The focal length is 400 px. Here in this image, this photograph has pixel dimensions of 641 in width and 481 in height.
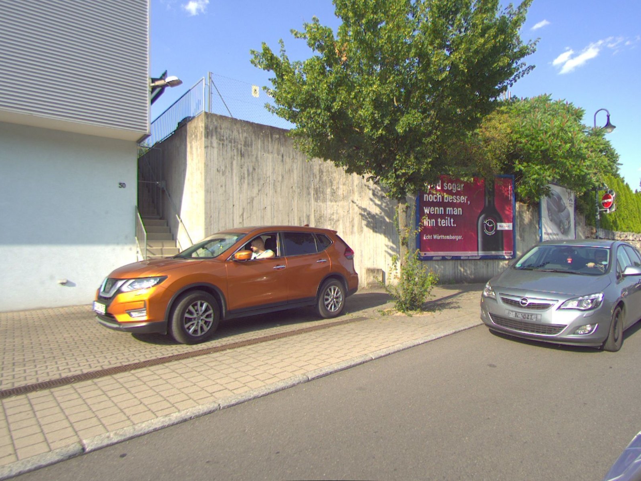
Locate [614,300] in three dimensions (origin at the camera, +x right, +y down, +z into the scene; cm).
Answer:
(378, 74, 501)

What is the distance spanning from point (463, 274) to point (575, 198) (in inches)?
286

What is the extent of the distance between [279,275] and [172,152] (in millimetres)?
6663

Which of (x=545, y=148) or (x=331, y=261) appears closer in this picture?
(x=331, y=261)

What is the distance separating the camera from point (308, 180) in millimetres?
11342

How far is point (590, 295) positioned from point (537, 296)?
0.78m

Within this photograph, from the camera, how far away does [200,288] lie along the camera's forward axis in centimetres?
559

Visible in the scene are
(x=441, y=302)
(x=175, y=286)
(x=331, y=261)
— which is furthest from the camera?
(x=441, y=302)

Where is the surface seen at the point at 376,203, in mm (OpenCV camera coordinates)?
(1708, -1071, 12064)

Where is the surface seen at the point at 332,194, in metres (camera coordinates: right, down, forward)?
(0.37, -1.31, 11.71)

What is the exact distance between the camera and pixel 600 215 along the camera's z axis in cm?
1690

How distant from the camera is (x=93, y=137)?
32.4 ft

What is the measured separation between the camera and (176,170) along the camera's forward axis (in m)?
11.1

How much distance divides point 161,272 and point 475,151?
10217 millimetres

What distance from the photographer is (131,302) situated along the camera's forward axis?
5.19 m

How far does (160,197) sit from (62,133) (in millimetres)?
3216

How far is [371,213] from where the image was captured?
12035 mm

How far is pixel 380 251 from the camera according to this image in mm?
12098

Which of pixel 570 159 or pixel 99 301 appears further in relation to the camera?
pixel 570 159

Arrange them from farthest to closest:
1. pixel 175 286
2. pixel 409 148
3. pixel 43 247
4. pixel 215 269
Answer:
pixel 43 247
pixel 409 148
pixel 215 269
pixel 175 286

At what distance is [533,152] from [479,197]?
8.85 feet

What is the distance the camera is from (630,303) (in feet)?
17.9

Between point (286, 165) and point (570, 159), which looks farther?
point (570, 159)
